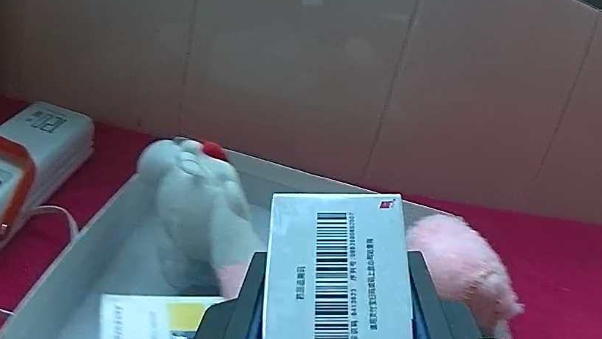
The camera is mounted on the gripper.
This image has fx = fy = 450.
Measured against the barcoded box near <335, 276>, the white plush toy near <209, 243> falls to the left in the image.
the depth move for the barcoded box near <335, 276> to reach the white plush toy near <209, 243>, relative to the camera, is farther
